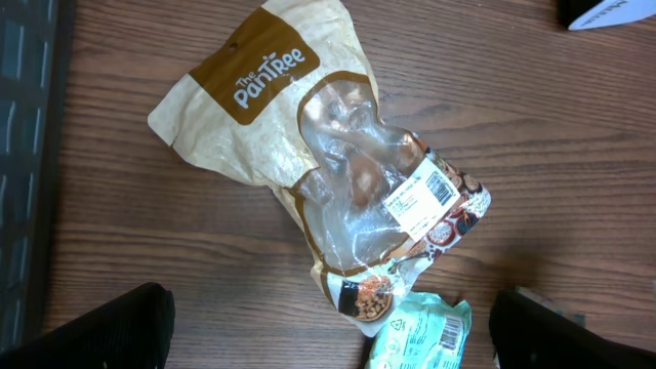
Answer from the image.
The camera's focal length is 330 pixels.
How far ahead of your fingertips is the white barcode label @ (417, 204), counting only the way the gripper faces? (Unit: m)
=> 0.132 m.
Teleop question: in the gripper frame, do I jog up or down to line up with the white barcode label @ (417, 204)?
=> Down.
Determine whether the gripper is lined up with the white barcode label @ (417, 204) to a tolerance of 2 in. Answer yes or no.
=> No.
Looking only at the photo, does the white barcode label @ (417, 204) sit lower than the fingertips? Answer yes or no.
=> No.
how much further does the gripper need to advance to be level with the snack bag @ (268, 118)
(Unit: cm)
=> 12.6 cm.
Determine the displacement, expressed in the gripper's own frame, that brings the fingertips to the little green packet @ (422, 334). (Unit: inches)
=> Right 2.9 in, down 5.7 in, forward 4.3 in.
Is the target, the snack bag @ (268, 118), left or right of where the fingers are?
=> Left.
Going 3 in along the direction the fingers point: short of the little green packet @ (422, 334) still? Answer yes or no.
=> Yes.
